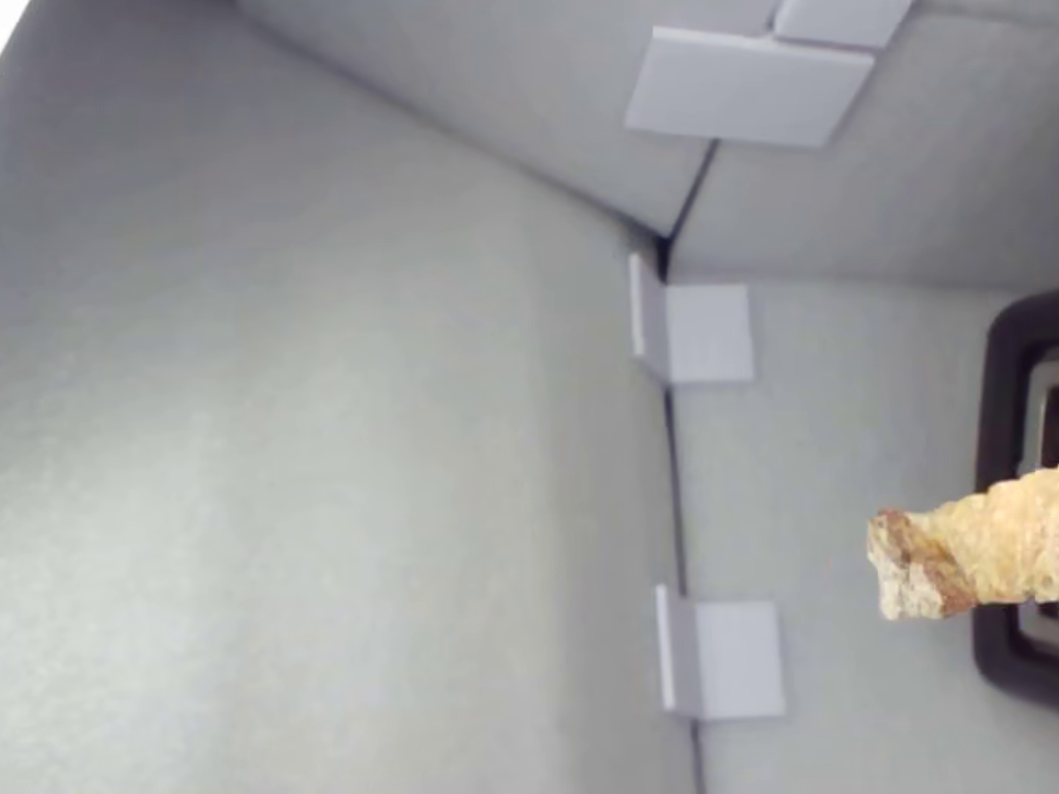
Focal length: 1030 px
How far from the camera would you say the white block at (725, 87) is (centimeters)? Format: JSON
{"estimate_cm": 60.5}
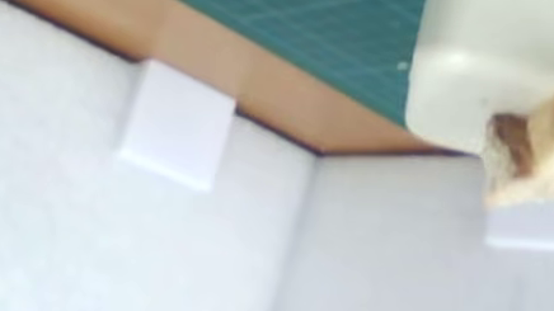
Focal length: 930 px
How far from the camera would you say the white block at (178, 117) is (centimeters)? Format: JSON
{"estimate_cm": 62.9}
